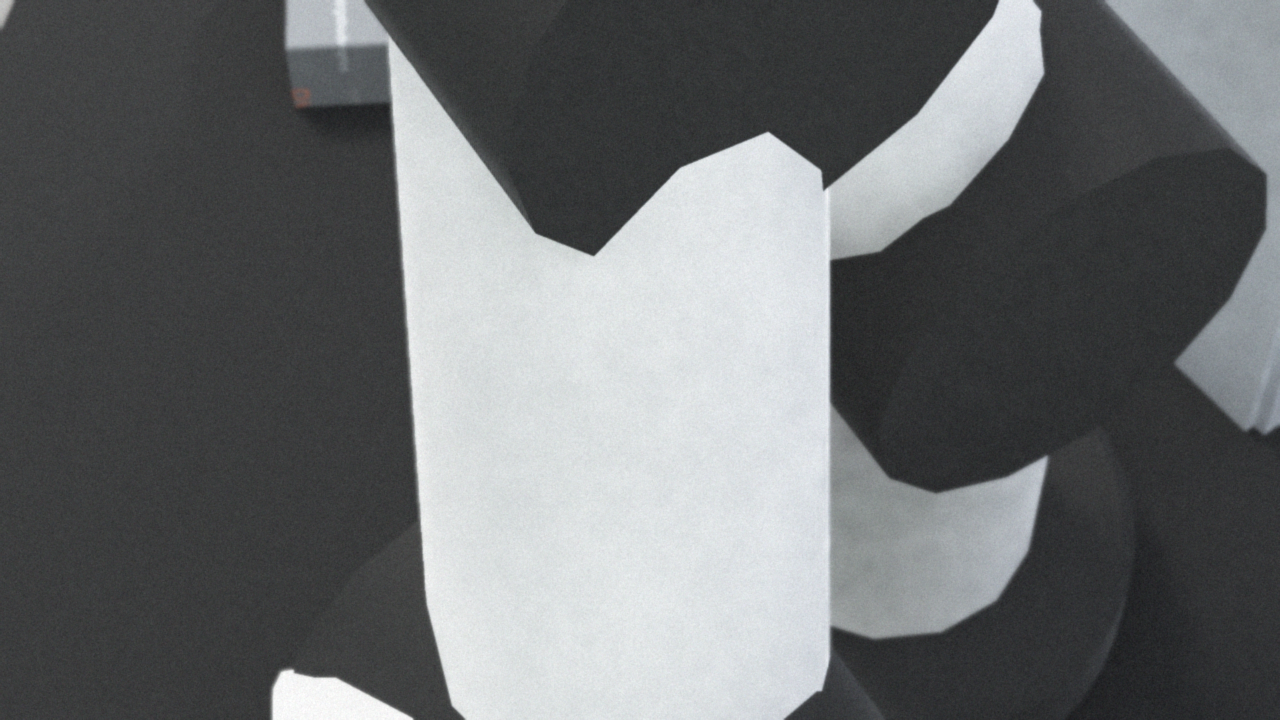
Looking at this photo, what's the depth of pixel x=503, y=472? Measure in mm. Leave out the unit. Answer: 540
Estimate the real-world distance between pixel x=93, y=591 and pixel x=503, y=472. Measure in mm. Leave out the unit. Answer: 320
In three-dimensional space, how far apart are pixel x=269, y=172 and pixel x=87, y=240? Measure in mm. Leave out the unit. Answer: 61
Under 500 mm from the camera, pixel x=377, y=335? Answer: No
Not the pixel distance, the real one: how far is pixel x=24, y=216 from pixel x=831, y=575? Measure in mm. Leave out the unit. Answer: 303
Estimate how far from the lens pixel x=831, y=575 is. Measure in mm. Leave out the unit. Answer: 760
